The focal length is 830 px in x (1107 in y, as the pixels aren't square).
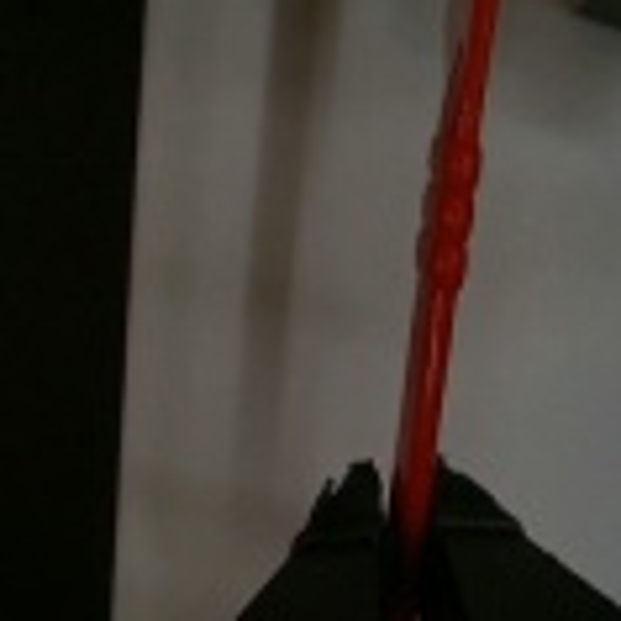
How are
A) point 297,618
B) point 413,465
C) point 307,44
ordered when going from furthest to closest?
point 307,44 → point 413,465 → point 297,618

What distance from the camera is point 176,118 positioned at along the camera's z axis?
0.199 metres

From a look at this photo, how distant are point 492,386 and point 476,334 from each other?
0.011 meters

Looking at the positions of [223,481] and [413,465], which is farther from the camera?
[223,481]

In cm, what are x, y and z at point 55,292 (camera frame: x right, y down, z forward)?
(-6.3, -0.3, 20.8)

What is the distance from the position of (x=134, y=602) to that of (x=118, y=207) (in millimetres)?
78

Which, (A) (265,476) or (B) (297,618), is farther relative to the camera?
(A) (265,476)

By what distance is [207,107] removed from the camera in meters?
0.198

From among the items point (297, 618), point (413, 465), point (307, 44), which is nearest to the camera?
point (297, 618)

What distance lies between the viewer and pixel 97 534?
215mm

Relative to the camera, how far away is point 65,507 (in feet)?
0.707

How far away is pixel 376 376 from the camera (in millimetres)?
202

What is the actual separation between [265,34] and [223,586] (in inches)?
4.08

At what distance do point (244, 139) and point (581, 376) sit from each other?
9.1cm

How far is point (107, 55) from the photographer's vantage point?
7.82 inches

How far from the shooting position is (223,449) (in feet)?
0.685

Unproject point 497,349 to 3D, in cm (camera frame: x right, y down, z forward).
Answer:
(4.5, 0.7, 19.9)

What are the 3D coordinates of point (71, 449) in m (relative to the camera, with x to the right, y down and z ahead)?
(-0.062, 0.027, 0.213)

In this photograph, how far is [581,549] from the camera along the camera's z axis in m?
0.203

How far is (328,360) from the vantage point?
0.203 m

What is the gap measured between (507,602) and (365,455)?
10.9cm

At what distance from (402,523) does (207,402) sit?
0.097 m

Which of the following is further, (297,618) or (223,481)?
(223,481)
